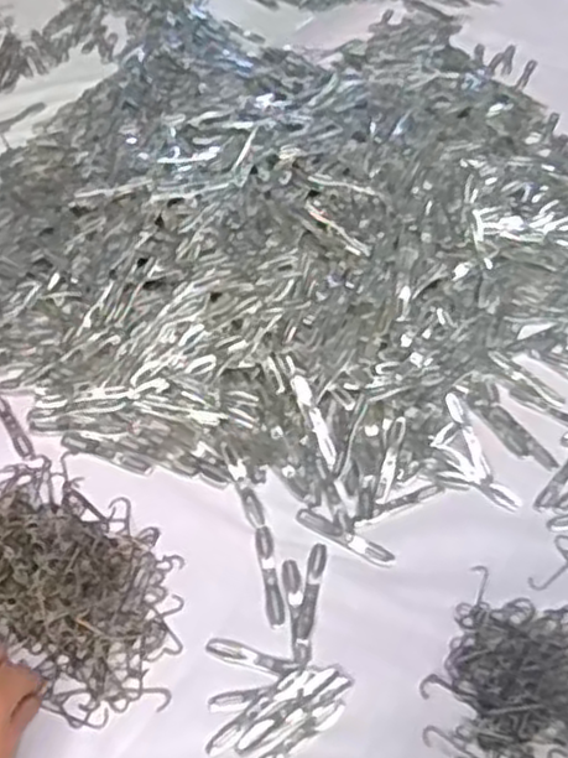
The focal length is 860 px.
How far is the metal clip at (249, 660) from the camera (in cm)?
50.8
